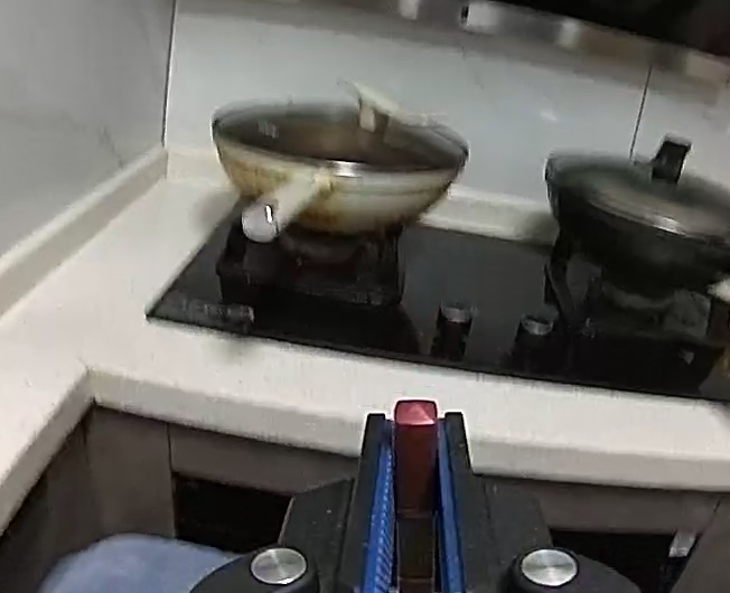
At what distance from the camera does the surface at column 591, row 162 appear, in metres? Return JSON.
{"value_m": 0.850}
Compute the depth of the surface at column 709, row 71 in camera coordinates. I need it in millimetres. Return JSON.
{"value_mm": 950}
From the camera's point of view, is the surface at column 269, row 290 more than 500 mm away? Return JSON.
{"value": true}
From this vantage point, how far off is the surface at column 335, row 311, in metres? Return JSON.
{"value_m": 0.787}
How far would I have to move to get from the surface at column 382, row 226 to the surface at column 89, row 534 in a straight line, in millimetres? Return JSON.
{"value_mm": 492}
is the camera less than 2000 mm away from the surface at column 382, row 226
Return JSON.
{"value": true}
